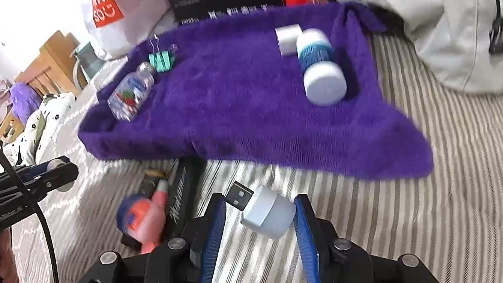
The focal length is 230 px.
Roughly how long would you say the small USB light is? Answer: about 0.035 m
